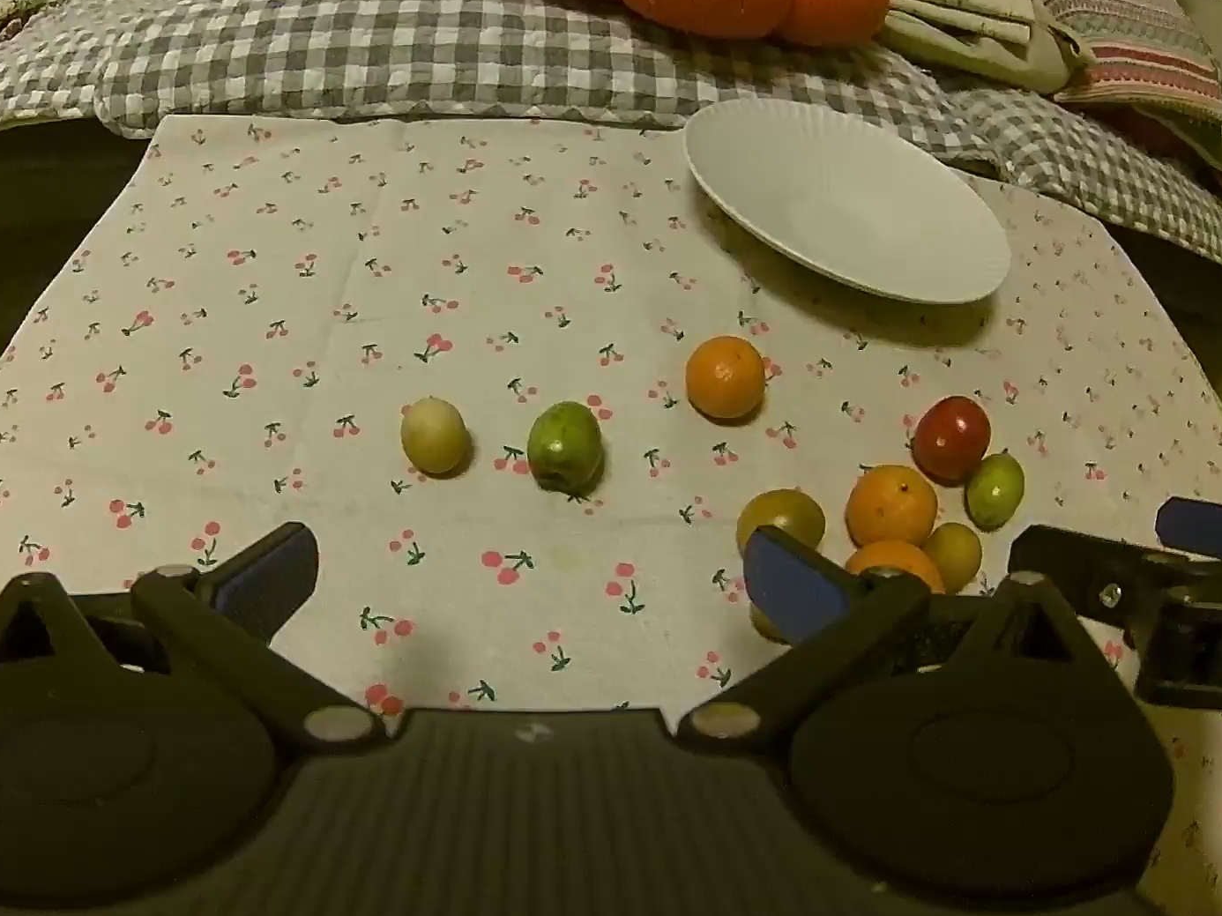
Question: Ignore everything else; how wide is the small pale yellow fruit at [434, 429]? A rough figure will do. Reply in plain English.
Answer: Something like 1 inch.

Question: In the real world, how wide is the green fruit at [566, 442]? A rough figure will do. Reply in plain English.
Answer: 1 inch wide.

